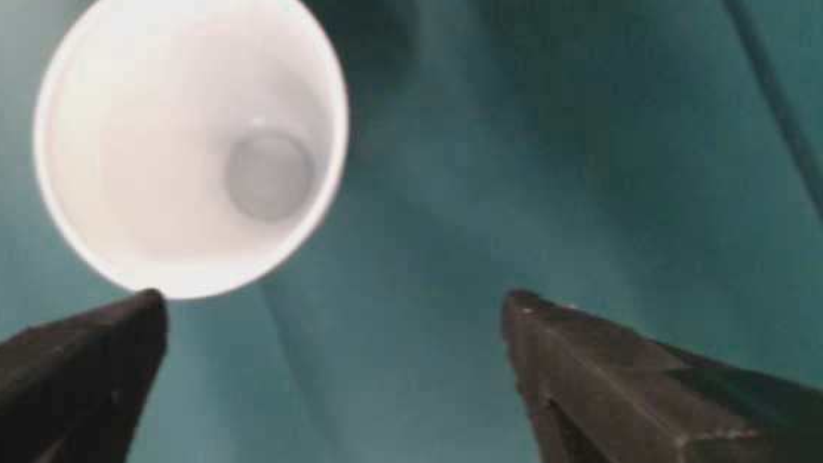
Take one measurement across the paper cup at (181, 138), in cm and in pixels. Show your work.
Physical span: about 8.2 cm
Opposite edges: (73, 247), (309, 11)
Span in pixels = sqrt((309 - 73)^2 + (247 - 11)^2) = 334 px
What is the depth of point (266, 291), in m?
0.299
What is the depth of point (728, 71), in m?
0.278
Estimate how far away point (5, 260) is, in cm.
31.5
